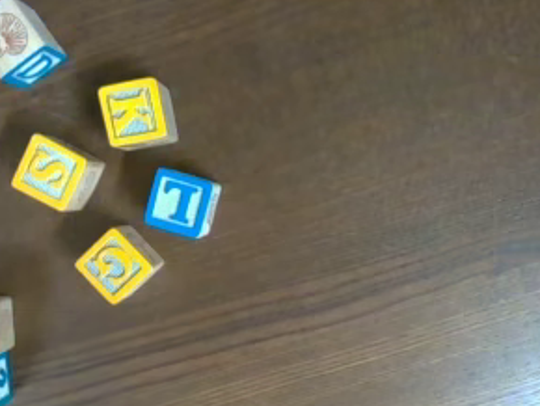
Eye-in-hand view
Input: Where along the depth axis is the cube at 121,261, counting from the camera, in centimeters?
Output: ~31.7 cm
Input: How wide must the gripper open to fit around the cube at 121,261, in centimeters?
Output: ~3.5 cm
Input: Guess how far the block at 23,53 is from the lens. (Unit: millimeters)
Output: ~303 mm
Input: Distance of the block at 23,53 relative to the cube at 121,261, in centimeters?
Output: ~11.5 cm
